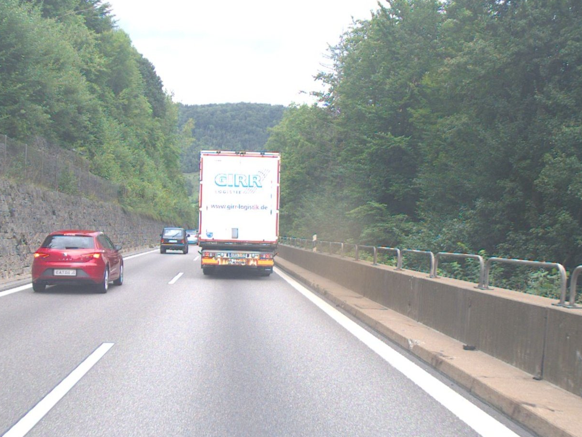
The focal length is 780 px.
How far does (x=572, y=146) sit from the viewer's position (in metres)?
20.5

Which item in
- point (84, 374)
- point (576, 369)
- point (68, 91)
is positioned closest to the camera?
point (576, 369)

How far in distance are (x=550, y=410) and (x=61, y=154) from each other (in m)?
35.7

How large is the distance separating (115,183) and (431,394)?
45.7 m

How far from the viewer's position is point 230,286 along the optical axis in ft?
71.2

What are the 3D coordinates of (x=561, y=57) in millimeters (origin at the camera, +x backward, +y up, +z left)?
(-23154, 4454, -7853)

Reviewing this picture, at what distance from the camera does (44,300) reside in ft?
53.3

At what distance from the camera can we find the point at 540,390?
280 inches

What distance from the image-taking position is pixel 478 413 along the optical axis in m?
6.80

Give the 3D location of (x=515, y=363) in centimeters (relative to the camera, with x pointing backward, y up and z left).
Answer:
(-870, -153, -247)

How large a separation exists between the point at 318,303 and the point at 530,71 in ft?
37.6

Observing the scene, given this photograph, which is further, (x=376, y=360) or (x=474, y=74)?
(x=474, y=74)

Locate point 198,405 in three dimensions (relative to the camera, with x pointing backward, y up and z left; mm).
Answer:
(-6856, -1590, 823)

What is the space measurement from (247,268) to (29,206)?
760 centimetres

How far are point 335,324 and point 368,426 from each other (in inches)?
267

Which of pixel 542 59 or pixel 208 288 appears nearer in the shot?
pixel 208 288

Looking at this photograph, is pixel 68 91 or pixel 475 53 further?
pixel 68 91

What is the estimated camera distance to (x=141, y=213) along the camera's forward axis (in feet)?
199

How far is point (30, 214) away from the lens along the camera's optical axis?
2537 cm

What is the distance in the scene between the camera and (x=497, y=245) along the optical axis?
26.9 m

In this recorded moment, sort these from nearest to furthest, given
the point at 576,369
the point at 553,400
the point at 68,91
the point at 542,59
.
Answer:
the point at 553,400 < the point at 576,369 < the point at 542,59 < the point at 68,91

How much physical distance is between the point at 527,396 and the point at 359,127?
4744 centimetres

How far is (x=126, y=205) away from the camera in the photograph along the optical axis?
169ft
